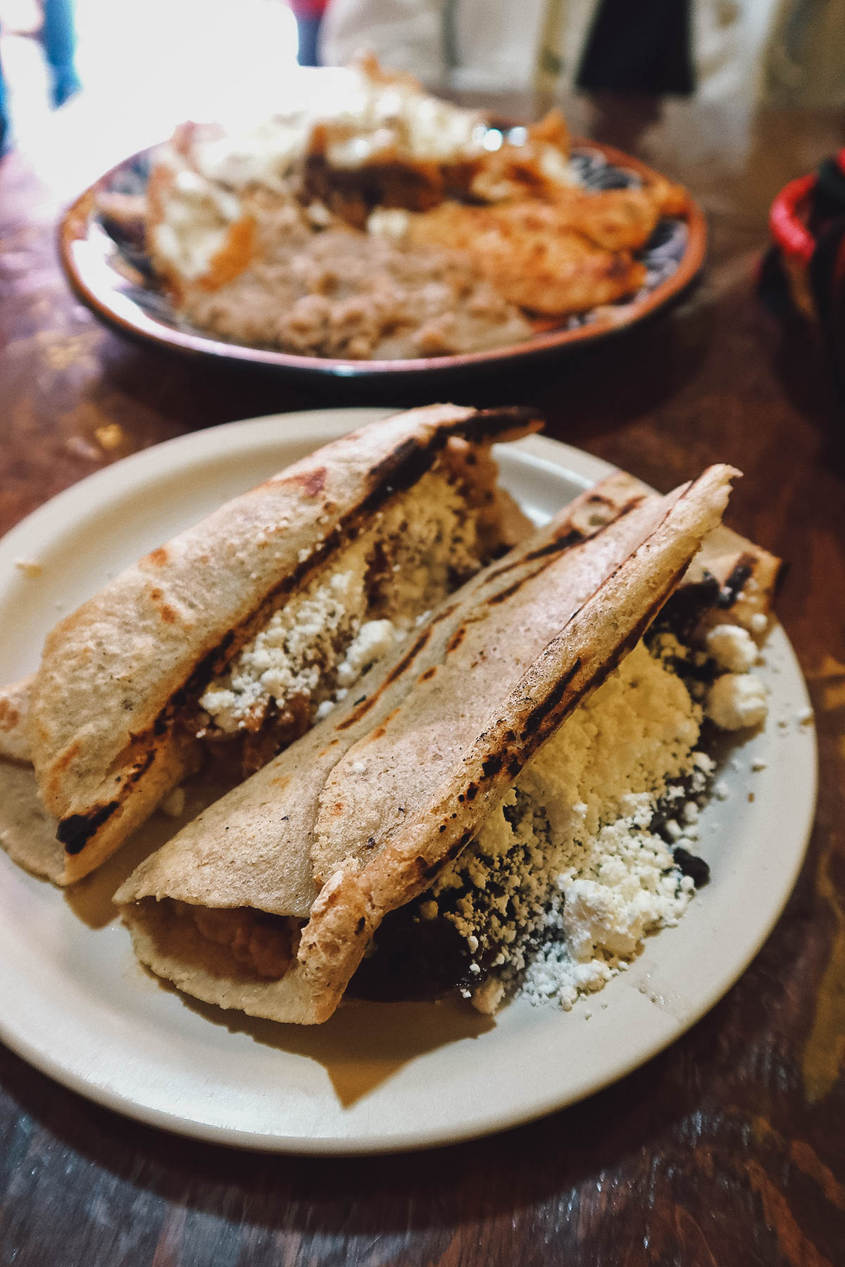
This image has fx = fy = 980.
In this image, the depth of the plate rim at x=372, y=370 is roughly 32.5 cm.
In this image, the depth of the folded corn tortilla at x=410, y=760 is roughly 20.5 cm.
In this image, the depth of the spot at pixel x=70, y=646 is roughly 22.2 cm.
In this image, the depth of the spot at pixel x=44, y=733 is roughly 21.5 cm.
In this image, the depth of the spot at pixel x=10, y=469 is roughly 33.1 cm.
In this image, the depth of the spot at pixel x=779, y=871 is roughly 20.6 cm.
